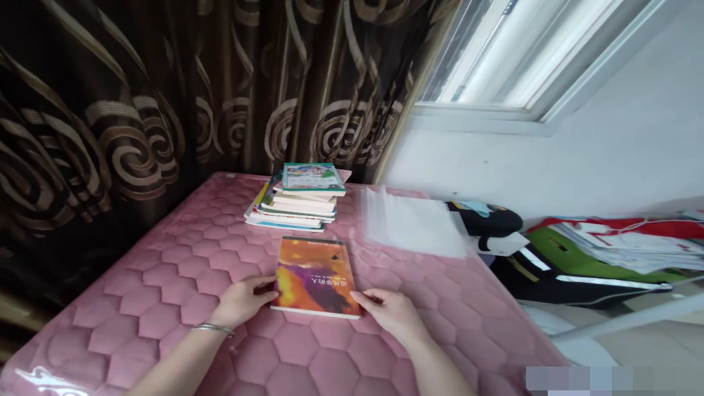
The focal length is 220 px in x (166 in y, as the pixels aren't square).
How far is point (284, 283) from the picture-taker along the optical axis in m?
0.388

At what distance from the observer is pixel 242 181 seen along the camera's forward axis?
0.751 m

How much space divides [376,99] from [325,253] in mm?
570

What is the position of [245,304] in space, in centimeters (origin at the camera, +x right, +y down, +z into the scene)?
(-14.9, 20.9, 28.3)

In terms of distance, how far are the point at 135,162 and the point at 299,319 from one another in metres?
0.511

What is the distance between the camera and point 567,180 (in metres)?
1.265

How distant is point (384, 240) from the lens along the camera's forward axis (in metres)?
0.598

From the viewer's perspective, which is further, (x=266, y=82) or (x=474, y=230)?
(x=474, y=230)

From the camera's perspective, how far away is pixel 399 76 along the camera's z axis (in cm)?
70.1

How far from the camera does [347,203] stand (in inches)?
29.95

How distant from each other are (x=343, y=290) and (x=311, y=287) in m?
0.058

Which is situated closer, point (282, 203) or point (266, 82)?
point (282, 203)

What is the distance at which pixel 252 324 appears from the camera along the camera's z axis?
315 millimetres

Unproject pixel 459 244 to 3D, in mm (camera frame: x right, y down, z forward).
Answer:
(240, 152, 646)

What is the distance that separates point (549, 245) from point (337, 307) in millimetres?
1399

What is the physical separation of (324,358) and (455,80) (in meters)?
1.671

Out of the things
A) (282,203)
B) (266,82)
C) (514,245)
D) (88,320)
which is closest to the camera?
(88,320)

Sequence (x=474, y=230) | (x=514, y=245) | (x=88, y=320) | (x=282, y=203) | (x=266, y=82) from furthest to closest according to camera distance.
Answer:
(x=514, y=245), (x=474, y=230), (x=266, y=82), (x=282, y=203), (x=88, y=320)

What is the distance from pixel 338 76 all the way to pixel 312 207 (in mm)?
490

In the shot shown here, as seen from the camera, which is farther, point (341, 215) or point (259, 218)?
point (341, 215)

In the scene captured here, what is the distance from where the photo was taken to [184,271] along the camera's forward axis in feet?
1.180

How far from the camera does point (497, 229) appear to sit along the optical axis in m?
1.157

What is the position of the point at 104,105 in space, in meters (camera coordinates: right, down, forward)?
(-0.394, -0.208, 0.261)
